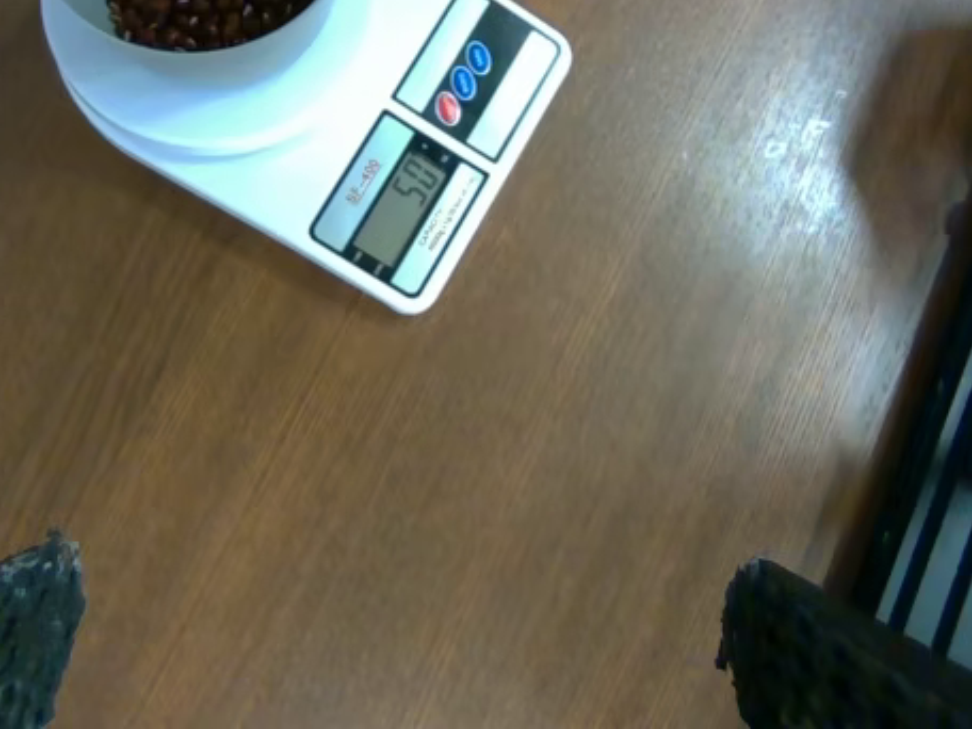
Prompt: Is the scale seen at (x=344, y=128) within 2 inches of the gripper's line of approach?
Response: yes

Prompt: Give the depth of the display seen at (x=406, y=199) relative to the camera.
Response: 12.1 inches

Prompt: Where along the depth axis is the scale, counting from the camera?
Response: 12.0 inches

